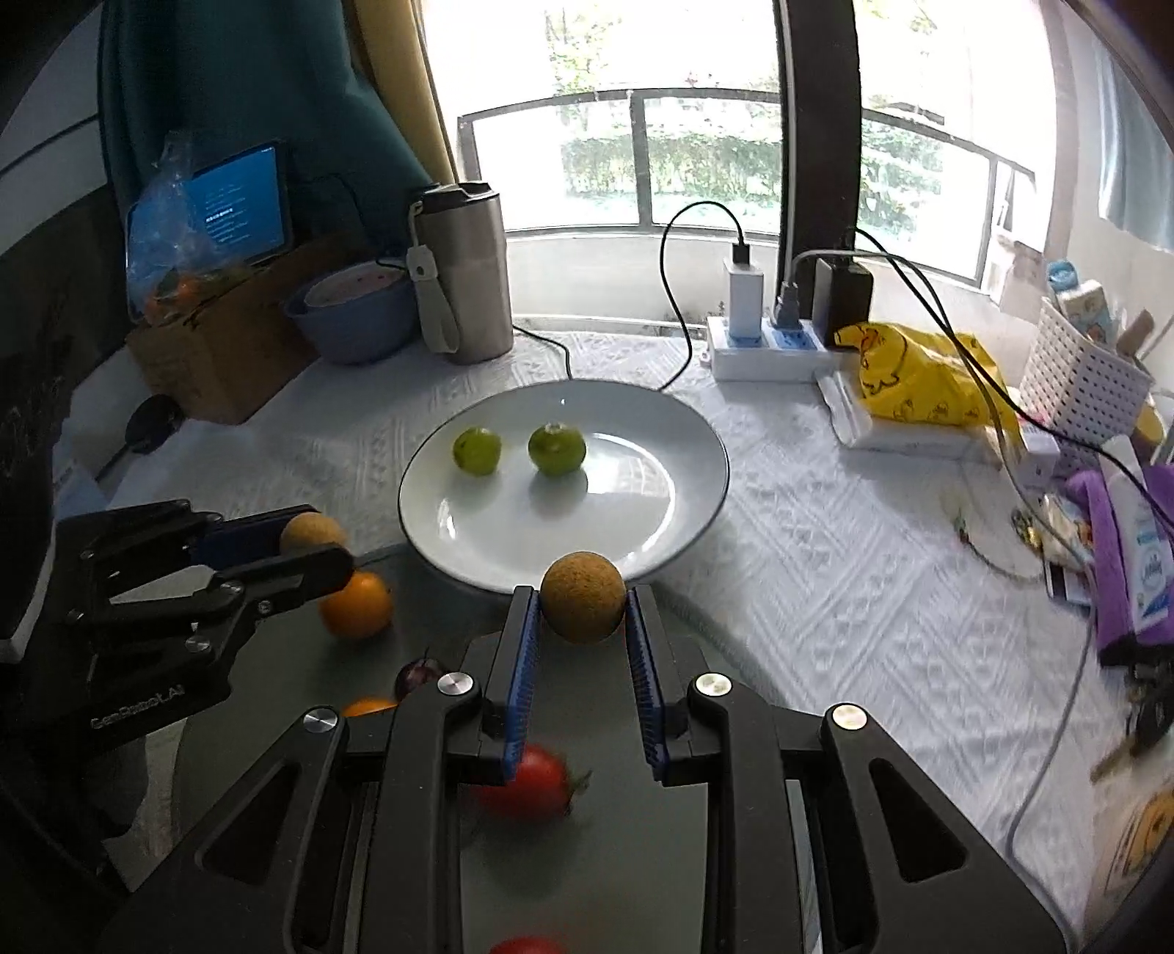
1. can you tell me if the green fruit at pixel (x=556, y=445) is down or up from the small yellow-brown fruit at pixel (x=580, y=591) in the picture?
Up.
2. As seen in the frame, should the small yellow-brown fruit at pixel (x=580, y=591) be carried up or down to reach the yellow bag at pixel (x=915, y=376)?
Up.
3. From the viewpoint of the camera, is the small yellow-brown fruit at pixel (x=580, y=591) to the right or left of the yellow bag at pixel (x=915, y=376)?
Left.
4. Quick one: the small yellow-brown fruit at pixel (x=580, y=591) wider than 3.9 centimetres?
No.
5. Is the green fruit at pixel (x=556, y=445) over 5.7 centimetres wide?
No.
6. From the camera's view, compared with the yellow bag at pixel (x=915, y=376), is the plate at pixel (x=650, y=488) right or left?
Left.
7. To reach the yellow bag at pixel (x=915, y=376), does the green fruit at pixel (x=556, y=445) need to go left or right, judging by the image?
Right.
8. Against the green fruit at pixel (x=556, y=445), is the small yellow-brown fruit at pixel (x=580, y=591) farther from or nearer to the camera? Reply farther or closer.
Closer.
